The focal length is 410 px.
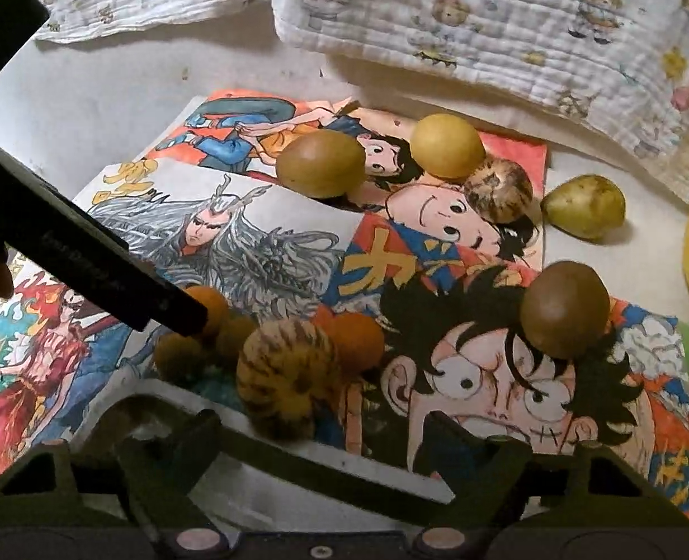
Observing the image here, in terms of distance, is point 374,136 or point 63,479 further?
point 374,136

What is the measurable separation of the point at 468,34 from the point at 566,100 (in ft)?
0.318

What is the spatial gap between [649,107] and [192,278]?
0.386m

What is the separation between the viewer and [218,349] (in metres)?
0.222

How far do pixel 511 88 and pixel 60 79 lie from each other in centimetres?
66.0

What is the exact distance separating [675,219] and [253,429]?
42.3cm

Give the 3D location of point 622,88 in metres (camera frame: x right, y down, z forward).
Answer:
(0.227, -0.161, 0.261)

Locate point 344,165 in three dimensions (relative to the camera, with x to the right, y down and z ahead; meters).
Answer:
(0.001, -0.083, 0.295)

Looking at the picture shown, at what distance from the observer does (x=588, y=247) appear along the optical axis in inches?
11.86

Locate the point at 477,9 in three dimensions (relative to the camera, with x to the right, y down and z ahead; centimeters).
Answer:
(10.7, -21.6, 27.1)

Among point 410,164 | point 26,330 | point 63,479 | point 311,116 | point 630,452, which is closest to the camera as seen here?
point 63,479

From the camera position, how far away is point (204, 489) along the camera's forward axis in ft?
0.594

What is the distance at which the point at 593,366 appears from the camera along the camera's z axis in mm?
229

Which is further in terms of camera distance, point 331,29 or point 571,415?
point 331,29

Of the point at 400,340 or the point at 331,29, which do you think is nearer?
the point at 400,340

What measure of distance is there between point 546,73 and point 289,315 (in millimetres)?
281

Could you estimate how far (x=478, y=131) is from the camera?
37.8cm

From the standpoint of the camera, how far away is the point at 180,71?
0.448 meters

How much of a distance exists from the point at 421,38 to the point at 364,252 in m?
0.190

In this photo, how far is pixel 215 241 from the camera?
289mm

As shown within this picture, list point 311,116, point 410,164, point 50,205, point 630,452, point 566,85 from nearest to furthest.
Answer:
point 50,205 → point 630,452 → point 566,85 → point 410,164 → point 311,116

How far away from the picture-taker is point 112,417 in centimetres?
19.5

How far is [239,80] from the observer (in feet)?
1.431
